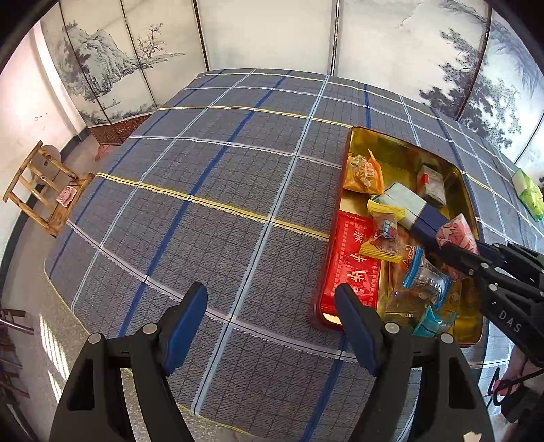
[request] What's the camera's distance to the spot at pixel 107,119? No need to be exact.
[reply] 101 centimetres
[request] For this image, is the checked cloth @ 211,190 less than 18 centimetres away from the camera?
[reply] no
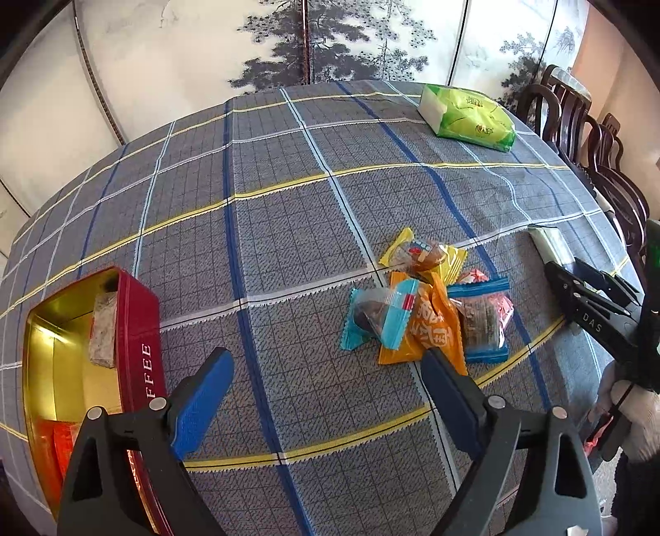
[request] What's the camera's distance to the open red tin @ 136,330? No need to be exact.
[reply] 13 centimetres
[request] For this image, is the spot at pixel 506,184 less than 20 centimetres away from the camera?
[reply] no
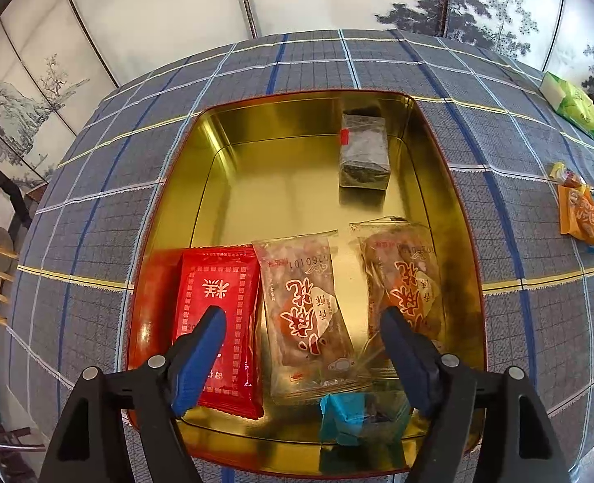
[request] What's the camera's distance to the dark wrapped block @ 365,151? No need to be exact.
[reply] 16 centimetres
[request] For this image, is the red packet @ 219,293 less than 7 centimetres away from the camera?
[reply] no
